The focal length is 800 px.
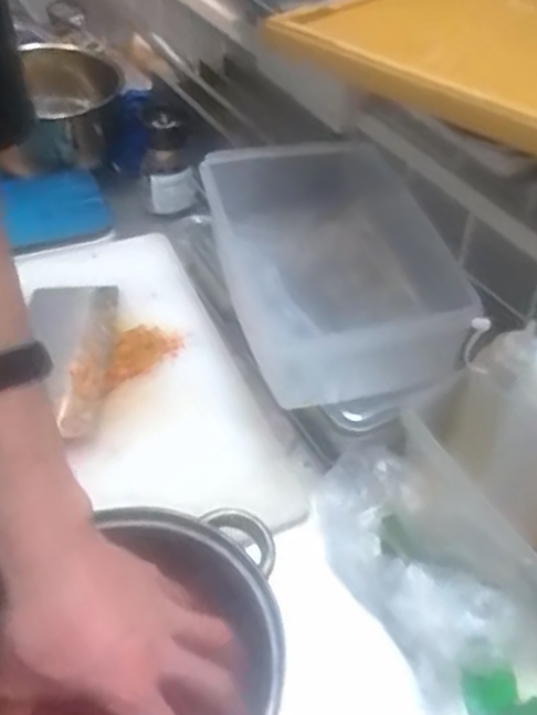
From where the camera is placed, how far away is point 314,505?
70.4 centimetres

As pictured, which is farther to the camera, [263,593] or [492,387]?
[492,387]

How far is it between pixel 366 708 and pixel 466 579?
0.150 m

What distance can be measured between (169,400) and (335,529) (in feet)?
0.652

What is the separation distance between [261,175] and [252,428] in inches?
10.48

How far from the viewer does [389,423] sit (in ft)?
2.212

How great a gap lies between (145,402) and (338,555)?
0.742 ft

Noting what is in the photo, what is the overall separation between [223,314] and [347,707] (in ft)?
1.227

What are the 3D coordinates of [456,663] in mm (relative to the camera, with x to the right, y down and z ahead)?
(131, 209, 571)

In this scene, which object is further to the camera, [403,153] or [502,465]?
[403,153]

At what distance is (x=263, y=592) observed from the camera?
0.559 metres

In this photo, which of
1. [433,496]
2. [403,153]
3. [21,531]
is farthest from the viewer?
[403,153]

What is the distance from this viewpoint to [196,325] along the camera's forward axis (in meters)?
0.828

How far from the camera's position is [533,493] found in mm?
637

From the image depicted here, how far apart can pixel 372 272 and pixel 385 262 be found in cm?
1.8

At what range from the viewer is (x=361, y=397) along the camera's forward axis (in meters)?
0.691

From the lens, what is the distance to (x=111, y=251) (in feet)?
2.965

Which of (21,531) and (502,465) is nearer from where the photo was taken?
(21,531)

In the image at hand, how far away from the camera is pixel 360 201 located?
857 mm

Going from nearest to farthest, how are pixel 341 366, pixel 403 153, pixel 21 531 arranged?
pixel 21 531, pixel 341 366, pixel 403 153

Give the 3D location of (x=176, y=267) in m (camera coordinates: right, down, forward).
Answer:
(-0.100, -0.099, 0.877)

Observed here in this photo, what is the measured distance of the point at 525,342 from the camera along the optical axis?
612 millimetres

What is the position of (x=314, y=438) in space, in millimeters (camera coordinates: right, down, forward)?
(43, 73, 750)
